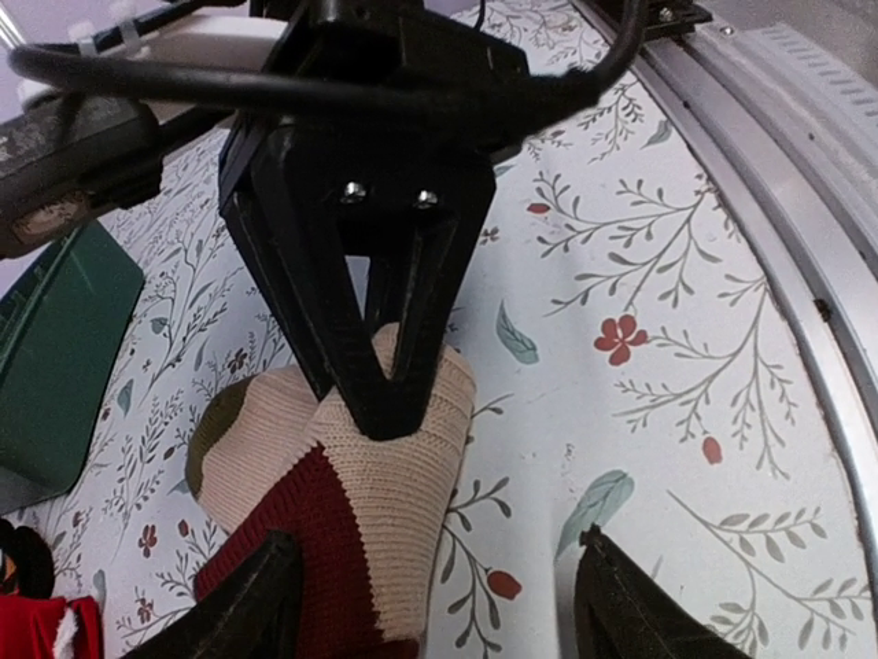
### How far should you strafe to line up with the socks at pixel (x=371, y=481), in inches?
0.6 in to the left

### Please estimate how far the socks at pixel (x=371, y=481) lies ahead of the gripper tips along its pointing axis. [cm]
2.0 cm

